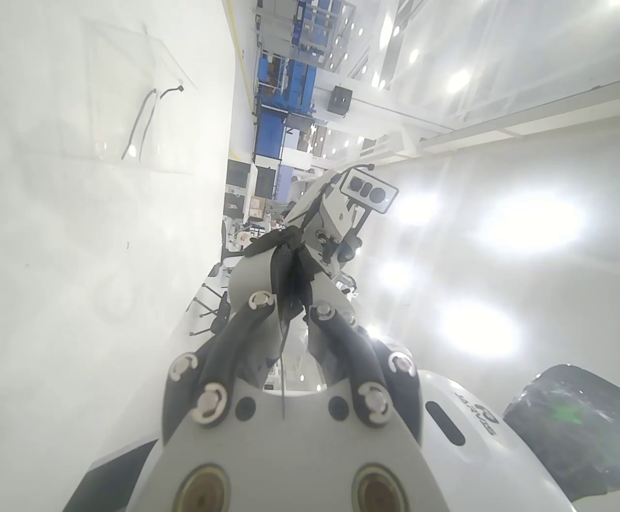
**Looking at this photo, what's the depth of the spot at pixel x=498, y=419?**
Somewhere near 0.37 metres.

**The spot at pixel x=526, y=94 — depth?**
It's about 3.23 metres away.

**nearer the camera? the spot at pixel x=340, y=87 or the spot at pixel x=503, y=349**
Looks like the spot at pixel x=503, y=349.

